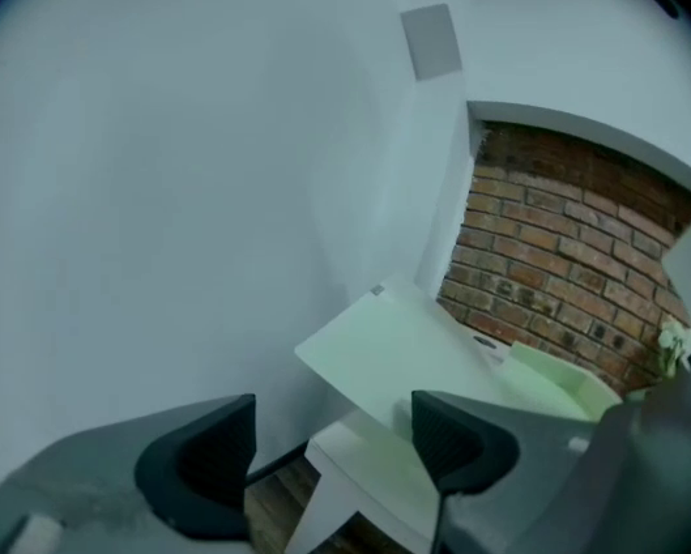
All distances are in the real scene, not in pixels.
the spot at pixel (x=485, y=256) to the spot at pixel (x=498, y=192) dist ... 20.9 cm.
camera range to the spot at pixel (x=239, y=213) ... 28.2 cm.
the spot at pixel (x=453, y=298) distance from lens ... 58.8 cm.
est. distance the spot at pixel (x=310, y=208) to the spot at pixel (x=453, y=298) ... 50.6 cm.
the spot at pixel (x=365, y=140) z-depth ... 41.2 cm.
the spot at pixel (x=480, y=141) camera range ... 53.9 cm.
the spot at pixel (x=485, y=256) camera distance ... 53.8 cm.
